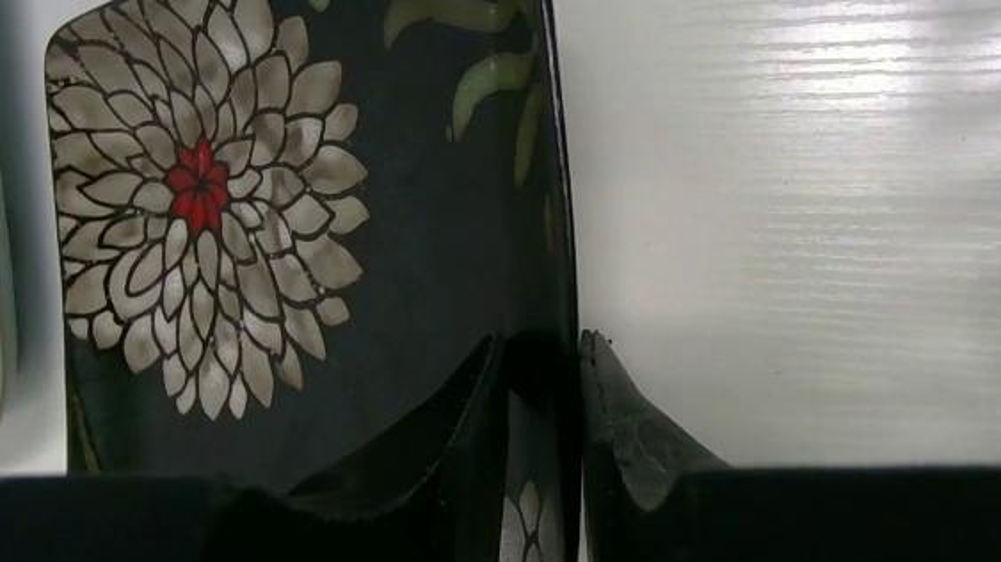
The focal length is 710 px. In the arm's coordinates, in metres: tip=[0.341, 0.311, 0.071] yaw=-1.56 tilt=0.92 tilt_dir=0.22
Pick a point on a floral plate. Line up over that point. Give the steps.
Floral plate: pixel (267, 185)
Spot straight below the gripper: (566, 345)
Offset right in the picture ≈ -0.084 m
Offset up in the picture ≈ 0.041 m
Picture right, in the arm's axes = (cos(yaw), sin(yaw)) = (cos(-1.56), sin(-1.56)) = (0.011, -1.000)
Picture up, in the arm's axes = (-sin(yaw), cos(yaw)) = (1.000, 0.011)
Move = offset right × picture right + offset up × picture up = -0.084 × (0.011, -1.000) + 0.041 × (1.000, 0.011) = (0.040, 0.084) m
Target = tip + move = (0.341, 0.311) + (0.040, 0.084) = (0.381, 0.395) m
Length of the move = √(0.040² + 0.084²) = 0.093 m
Lined up already (within 0.02 m)? 0.093 ≥ 0.02, so no
